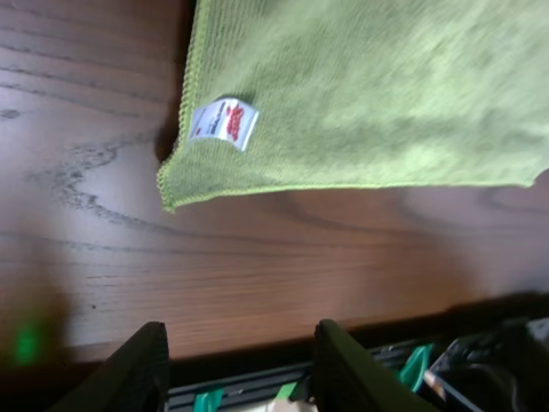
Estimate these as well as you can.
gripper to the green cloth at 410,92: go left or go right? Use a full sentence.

To line up with the green cloth at 410,92, the gripper must shift right.

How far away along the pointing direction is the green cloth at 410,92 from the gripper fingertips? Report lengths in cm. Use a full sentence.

Along the tool axis, the green cloth at 410,92 sits beyond the tool tip by 14.0 cm.

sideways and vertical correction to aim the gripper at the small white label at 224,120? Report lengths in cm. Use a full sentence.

Lining up the fingers on the small white label at 224,120 means moving them 0.4 cm to the left and 3.3 cm up.

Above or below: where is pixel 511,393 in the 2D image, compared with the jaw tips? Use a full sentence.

Pixel 511,393 appears below the jaw tips in the 2D image.

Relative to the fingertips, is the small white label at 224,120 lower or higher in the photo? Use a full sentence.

The small white label at 224,120 is higher in the photo.

